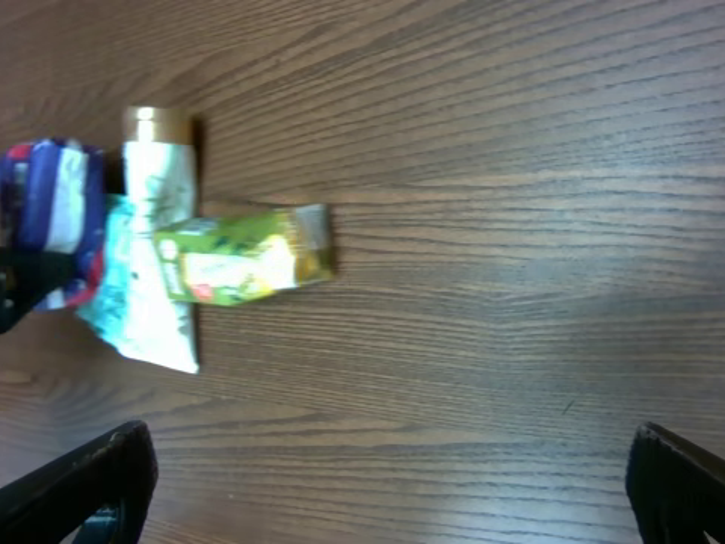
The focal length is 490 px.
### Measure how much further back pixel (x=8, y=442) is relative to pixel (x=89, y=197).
~16.1 centimeters

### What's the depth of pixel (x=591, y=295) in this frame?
~27.6 centimeters

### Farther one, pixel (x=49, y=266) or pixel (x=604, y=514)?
pixel (x=49, y=266)

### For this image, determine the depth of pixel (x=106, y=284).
~43.0 centimeters

